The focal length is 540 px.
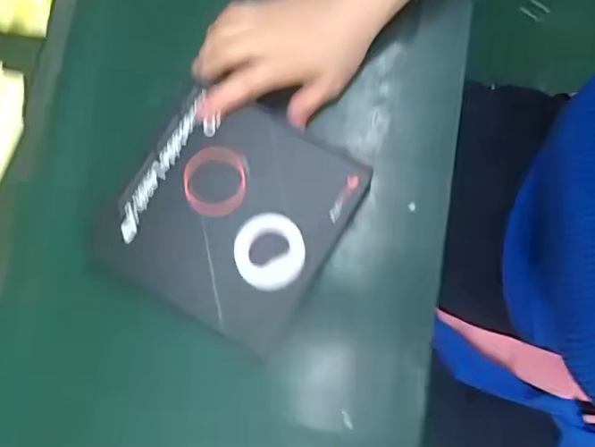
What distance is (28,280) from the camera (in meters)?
0.538

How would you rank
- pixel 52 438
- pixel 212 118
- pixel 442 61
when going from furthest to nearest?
pixel 52 438, pixel 442 61, pixel 212 118

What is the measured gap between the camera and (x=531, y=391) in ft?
1.447

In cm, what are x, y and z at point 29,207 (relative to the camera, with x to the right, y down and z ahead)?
(-26.5, -1.5, 53.8)

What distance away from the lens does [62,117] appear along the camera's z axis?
524 millimetres

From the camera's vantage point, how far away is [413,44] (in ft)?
1.398

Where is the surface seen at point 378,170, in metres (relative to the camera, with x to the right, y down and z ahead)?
(0.062, -0.041, 0.420)

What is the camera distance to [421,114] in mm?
423

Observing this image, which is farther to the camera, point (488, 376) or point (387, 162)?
point (488, 376)

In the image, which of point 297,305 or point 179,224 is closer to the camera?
point 179,224

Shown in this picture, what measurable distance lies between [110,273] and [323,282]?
0.170 metres

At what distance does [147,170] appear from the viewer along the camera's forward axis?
382mm

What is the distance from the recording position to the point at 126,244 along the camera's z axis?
37.5 centimetres

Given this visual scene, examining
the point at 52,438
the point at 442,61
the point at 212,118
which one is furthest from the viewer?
the point at 52,438

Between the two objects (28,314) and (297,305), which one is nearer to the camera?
(297,305)

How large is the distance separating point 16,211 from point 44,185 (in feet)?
0.118

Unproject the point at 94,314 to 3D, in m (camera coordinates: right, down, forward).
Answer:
(-0.206, 0.092, 0.552)

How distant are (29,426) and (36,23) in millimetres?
352

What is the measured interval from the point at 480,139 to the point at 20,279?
0.475 meters

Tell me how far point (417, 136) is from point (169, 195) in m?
0.196

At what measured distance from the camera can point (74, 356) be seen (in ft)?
1.749

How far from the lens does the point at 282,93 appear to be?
0.399m

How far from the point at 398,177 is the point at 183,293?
7.36 inches
